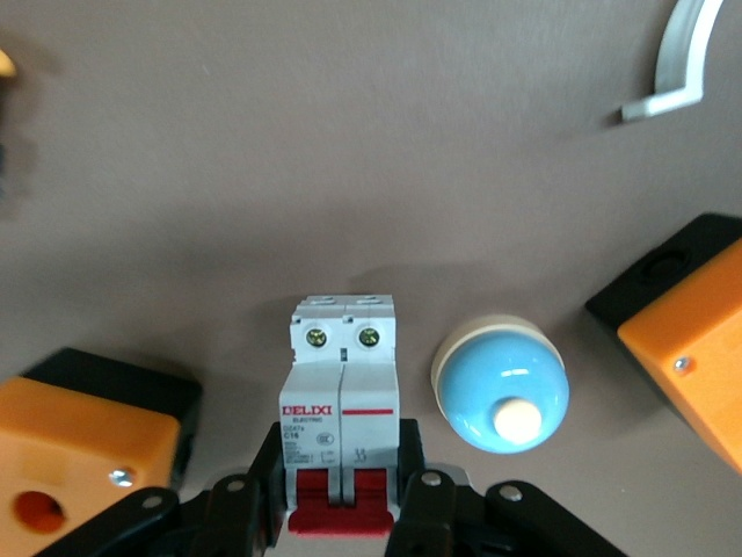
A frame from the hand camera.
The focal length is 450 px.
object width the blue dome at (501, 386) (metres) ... 0.062
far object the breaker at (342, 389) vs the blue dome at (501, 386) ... blue dome
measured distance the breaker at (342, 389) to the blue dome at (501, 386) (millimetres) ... 78
